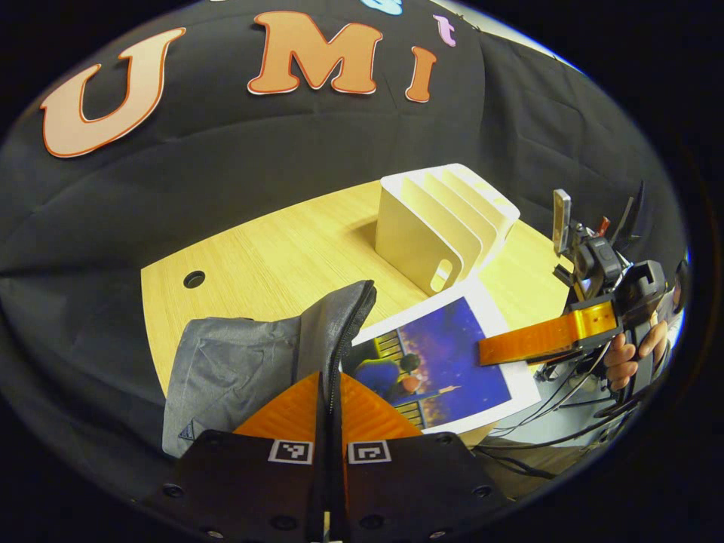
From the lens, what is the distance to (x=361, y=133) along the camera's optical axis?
26.01 inches

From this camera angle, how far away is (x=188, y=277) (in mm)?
484

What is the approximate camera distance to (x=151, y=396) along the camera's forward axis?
36.5 cm

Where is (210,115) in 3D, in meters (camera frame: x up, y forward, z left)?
(0.408, 0.351, 0.319)

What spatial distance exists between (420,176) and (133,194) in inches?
27.51

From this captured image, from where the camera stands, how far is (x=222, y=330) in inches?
14.62

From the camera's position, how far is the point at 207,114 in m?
0.34

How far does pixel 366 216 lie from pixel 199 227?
1.663ft

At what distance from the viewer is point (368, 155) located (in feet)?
2.43

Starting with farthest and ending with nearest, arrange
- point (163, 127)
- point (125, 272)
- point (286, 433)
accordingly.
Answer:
point (125, 272), point (163, 127), point (286, 433)

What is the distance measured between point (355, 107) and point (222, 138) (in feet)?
1.33

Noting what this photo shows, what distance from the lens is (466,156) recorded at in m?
0.83

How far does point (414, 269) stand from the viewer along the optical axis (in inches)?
20.88

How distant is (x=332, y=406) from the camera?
3.67 inches

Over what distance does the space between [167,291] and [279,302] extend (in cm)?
30.0

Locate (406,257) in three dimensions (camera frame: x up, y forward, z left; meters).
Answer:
(0.035, 0.533, -0.099)

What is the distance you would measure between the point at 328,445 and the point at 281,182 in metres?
0.73

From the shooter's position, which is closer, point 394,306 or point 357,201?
point 394,306

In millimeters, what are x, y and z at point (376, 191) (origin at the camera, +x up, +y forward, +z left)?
(348, 879, -64)

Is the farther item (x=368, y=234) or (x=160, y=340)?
(x=368, y=234)

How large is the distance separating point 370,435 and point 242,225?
0.73 metres

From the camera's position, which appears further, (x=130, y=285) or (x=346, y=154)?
(x=346, y=154)

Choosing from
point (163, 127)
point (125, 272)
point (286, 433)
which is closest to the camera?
point (286, 433)
